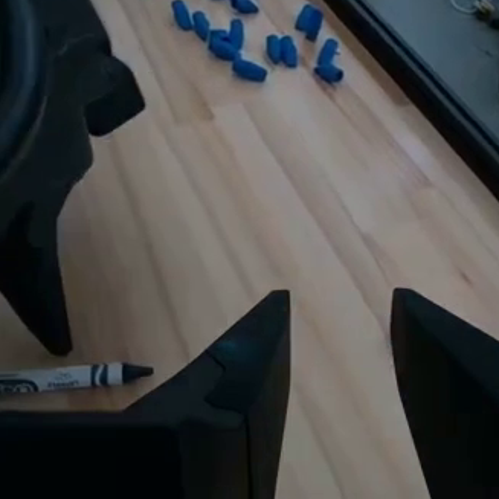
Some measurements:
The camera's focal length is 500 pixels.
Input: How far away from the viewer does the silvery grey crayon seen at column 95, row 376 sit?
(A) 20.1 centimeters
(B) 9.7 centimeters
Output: A
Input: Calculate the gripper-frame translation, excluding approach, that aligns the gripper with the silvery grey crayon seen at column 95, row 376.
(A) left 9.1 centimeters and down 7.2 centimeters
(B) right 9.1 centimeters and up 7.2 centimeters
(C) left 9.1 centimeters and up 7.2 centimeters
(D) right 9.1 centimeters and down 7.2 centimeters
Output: A
